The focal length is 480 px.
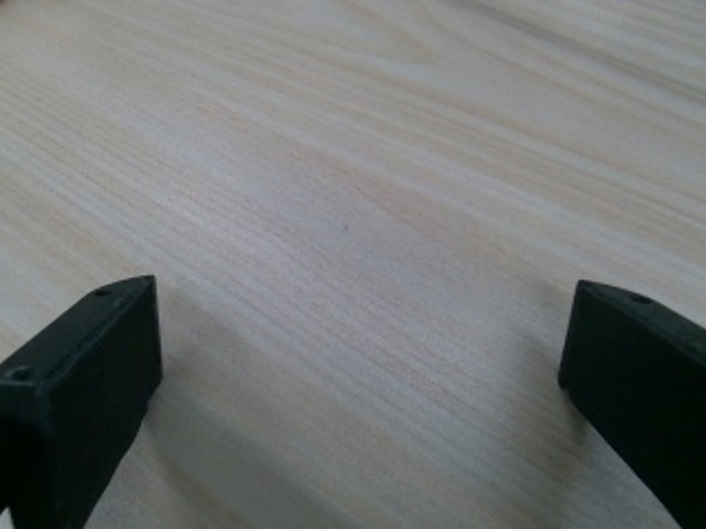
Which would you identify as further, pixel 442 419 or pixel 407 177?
pixel 407 177

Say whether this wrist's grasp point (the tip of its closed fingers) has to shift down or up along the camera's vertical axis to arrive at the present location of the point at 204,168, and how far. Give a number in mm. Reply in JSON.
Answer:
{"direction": "up", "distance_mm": 32}

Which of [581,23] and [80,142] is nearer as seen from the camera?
[80,142]

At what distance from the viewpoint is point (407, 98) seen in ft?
0.464

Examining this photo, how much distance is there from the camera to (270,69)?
14.4 centimetres

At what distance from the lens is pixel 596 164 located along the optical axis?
0.439 feet

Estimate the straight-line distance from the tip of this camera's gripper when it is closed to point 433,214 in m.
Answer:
0.030

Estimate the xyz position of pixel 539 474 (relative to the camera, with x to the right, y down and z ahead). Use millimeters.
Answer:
(36, 41, 96)

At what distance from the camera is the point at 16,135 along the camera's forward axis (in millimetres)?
126

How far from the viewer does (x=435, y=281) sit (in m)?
0.114

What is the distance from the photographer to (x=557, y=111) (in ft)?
0.468

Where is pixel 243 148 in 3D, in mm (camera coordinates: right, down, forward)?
(-30, -32, 128)

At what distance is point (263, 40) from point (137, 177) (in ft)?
0.205

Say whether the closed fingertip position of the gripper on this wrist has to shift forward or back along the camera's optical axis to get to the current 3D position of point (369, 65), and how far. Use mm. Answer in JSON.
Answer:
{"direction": "forward", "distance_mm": 35}

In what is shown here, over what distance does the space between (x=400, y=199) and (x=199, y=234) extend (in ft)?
0.168

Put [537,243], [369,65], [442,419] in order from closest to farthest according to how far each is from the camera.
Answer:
[442,419] < [537,243] < [369,65]

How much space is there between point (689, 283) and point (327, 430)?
91 mm

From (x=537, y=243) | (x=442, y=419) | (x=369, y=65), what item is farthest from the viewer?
(x=369, y=65)

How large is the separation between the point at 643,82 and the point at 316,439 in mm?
141

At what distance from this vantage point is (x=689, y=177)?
13.4 centimetres

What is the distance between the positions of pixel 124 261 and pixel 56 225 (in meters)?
0.022

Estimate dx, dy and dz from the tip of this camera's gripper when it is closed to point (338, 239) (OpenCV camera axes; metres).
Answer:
(-0.003, -0.013, 0.004)

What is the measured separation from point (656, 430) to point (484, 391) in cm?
3.5

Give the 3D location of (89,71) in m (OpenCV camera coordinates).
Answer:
(-0.080, -0.059, 0.139)

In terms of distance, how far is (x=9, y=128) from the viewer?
0.417 ft

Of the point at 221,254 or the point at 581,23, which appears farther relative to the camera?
the point at 581,23

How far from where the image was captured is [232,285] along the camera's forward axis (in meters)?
0.110
